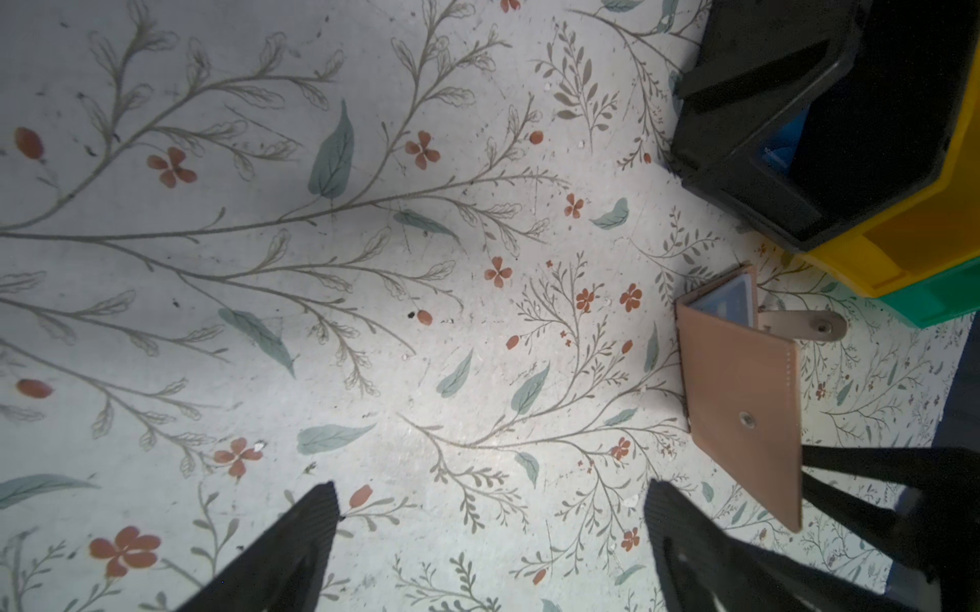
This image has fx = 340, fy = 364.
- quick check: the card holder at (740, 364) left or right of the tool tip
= right
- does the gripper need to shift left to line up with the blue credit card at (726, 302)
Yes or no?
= No.
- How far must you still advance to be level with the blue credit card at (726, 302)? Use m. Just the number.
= 0.149
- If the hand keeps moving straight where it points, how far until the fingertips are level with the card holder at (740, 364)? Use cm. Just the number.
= 8.5
